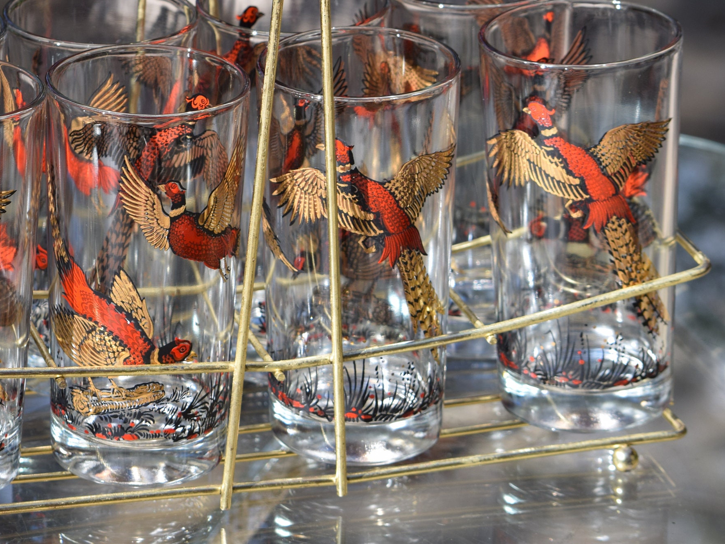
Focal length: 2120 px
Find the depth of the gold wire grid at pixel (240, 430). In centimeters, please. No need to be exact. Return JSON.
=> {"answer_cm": 73}
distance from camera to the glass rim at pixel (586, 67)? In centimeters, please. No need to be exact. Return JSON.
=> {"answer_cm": 69}
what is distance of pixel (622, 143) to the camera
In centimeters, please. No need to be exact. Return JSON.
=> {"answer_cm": 69}
